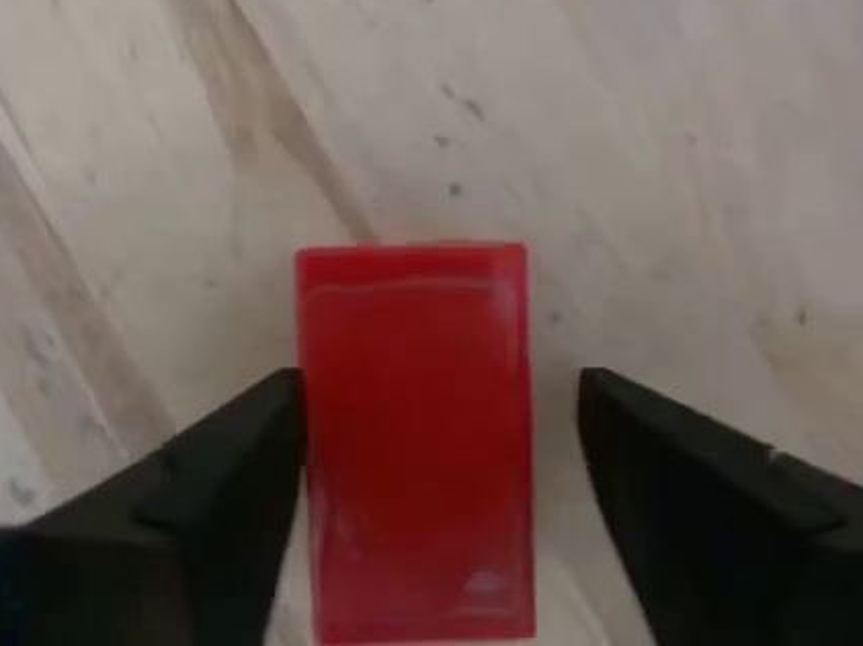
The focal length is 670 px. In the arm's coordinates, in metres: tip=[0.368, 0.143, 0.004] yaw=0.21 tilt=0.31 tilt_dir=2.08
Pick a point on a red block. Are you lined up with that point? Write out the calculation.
Red block: at (415, 443)
Where the gripper would land: (440, 394)
Error right in the picture ≈ -0.004 m
Error up in the picture ≈ -0.005 m
Picture right, in the arm's axes = (cos(yaw), sin(yaw)) = (cos(0.21), sin(0.21)) = (0.978, 0.208)
Picture up, in the arm's axes = (-sin(yaw), cos(yaw)) = (-0.208, 0.978)
Move = error right * picture right + error up * picture up = -0.004 * (0.978, 0.208) + (-0.005) * (-0.208, 0.978) = (-0.003, -0.006) m
Target = tip + move = (0.368, 0.143) + (-0.003, -0.006) = (0.365, 0.137) m
Distance to move = sqrt((-0.003)^2 + (-0.006)^2) = 0.007 m
Lined up (within 0.02 m)? 0.007 < 0.02, so yes
